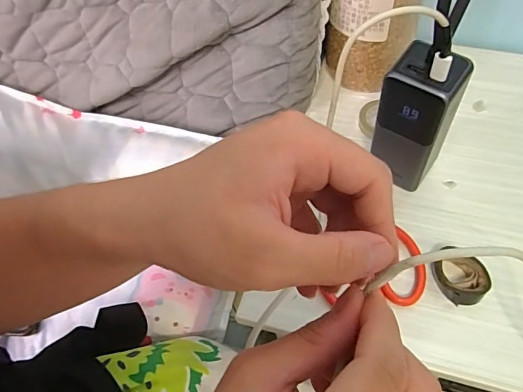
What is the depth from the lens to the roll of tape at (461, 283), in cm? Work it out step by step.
Opposite edges: (434, 281), (491, 281)
Physical size across the view ≈ 4.8 cm
Size in the image = 491 - 434 = 57 px
Focal length ≈ 430 px
Distance from the camera = focal length × physical size / size in the image = 430 × 4.8 / 57 = 36.2 cm
